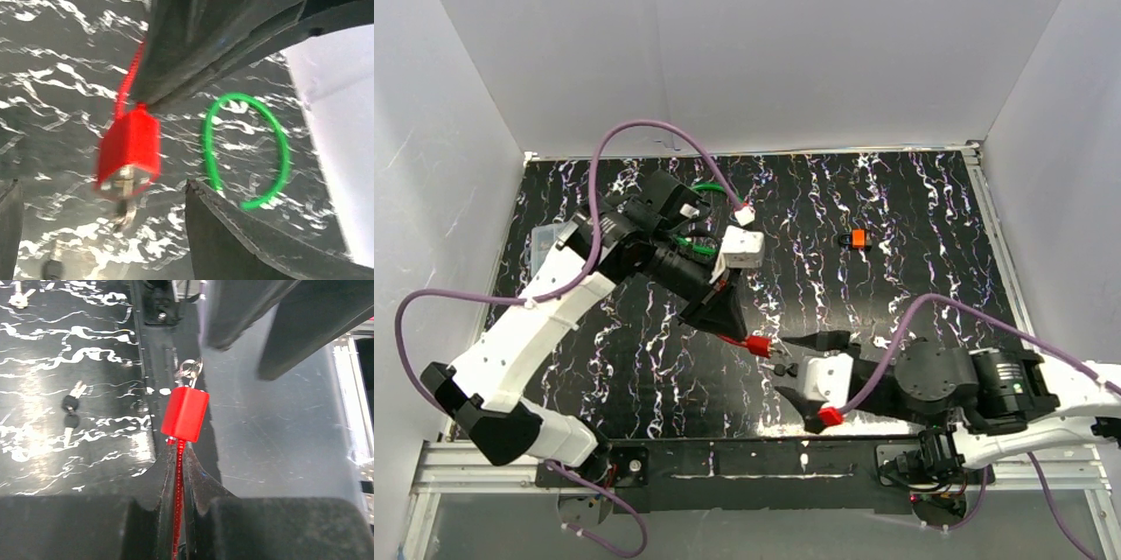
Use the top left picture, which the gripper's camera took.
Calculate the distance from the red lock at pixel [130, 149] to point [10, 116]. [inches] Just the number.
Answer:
13.5
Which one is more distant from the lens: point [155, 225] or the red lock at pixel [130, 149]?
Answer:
point [155, 225]
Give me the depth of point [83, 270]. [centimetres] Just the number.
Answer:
46.2
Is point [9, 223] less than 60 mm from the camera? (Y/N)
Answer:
N.
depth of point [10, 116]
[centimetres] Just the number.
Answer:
46.4
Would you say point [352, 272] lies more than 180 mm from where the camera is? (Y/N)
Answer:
N.
